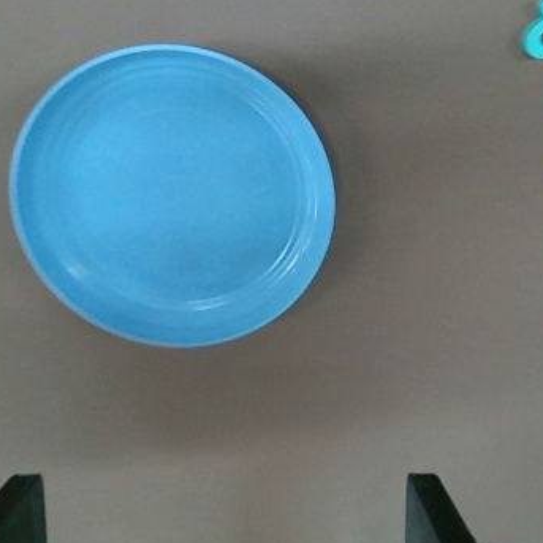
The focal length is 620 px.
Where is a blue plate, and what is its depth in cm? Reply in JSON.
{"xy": [171, 186], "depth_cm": 39.2}
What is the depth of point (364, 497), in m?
0.516
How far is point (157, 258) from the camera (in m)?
0.412
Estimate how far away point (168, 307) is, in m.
0.423
